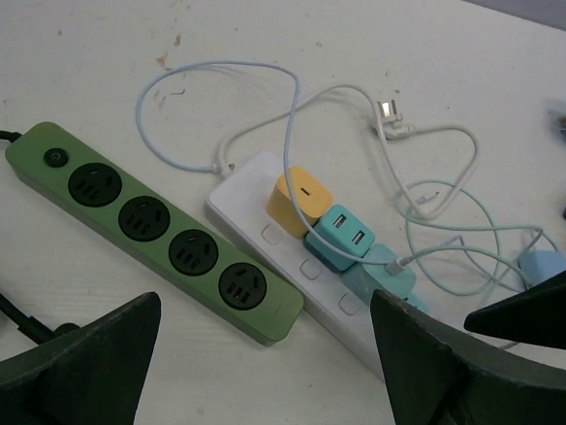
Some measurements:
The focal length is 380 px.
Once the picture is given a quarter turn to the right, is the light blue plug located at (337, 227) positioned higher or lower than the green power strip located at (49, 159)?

lower

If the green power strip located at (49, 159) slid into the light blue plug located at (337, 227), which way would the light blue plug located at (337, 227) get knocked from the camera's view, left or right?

right

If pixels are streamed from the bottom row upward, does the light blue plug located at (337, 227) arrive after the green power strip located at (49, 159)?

no

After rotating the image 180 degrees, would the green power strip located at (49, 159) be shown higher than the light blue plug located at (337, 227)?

no

